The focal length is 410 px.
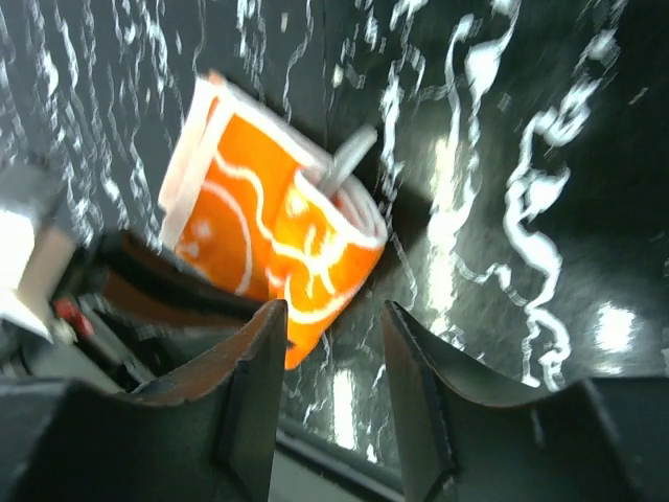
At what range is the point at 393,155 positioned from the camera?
8.63 inches

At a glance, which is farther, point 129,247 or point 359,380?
point 359,380

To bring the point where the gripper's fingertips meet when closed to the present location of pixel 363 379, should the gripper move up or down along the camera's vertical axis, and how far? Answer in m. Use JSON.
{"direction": "down", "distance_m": 0.064}

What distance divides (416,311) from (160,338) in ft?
0.471

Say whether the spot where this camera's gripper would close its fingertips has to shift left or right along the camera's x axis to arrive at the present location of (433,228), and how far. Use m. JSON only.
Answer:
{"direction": "right", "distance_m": 0.052}

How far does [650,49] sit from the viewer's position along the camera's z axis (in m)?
0.148

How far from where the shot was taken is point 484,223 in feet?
0.658

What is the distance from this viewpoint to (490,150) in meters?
0.190

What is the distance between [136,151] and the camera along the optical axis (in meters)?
0.361

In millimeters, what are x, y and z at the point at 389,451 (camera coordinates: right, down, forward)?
(35, 134, 279)

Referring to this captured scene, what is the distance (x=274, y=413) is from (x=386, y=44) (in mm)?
180

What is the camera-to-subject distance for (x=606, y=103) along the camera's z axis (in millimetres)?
160

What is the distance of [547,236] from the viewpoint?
7.30 inches

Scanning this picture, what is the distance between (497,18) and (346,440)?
279 millimetres

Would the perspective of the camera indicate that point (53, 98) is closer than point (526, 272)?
No

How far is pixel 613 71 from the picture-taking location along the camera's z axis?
15.6cm

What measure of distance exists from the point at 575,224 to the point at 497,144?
49 mm

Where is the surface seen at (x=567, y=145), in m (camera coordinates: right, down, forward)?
(0.096, -0.046, 0.171)

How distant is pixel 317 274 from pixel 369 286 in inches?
2.00

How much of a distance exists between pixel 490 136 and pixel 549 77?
1.27 inches

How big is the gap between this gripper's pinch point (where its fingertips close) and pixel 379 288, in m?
0.102

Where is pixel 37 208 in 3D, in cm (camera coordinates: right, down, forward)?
(-12.3, -1.9, 16.5)

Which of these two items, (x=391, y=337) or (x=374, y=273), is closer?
(x=391, y=337)

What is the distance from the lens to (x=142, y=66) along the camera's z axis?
323 millimetres

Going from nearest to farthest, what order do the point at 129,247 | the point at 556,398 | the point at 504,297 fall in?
the point at 556,398
the point at 504,297
the point at 129,247

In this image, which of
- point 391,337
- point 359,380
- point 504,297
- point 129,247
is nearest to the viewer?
point 391,337

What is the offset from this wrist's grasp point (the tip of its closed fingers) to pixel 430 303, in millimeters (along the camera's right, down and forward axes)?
(53, 8, 81)
